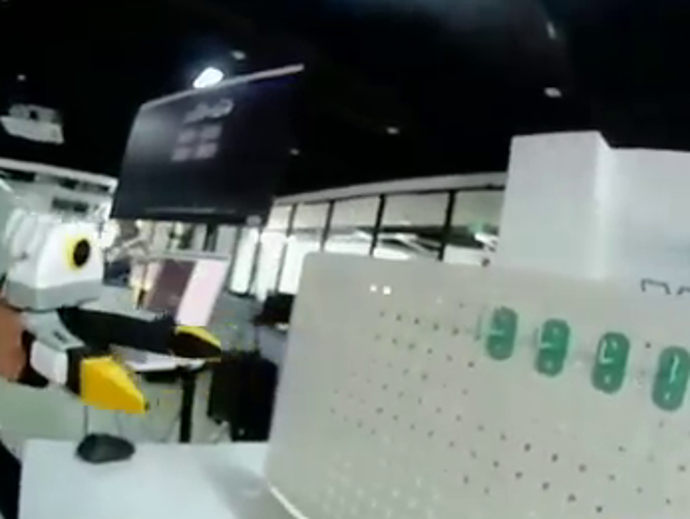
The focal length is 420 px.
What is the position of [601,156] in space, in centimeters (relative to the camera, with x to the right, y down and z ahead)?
(175.4, -80.6, 250.0)

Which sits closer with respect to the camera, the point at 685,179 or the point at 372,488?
the point at 372,488

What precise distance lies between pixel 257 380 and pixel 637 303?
2.580m

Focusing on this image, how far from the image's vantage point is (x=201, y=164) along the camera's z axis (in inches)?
34.64

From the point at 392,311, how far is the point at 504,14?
2.288 metres

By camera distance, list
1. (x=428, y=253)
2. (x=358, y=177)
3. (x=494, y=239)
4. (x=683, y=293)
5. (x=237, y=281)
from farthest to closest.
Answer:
(x=237, y=281) → (x=358, y=177) → (x=428, y=253) → (x=494, y=239) → (x=683, y=293)

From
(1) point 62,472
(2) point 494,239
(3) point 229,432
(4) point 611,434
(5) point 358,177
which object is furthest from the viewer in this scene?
(5) point 358,177

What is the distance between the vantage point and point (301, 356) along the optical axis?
573mm

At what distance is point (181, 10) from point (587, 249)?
309.5 cm

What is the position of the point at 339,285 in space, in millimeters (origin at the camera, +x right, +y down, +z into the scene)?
(-8, 33, 539)

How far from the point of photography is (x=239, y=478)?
1.931ft

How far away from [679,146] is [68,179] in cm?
695.5

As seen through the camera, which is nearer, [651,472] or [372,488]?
[651,472]

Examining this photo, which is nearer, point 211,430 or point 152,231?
point 211,430

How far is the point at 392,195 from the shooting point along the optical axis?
4.925 m

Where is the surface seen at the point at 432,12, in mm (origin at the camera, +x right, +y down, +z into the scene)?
(493, -1501, 2172)

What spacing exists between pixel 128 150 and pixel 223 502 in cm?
97.1

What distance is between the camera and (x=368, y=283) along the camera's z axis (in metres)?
0.494

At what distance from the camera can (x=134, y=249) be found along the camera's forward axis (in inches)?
166.05

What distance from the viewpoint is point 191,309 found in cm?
92.9

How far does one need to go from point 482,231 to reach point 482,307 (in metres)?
3.675

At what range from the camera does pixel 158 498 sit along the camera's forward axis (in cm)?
46.5

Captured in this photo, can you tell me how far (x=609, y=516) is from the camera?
0.222 m
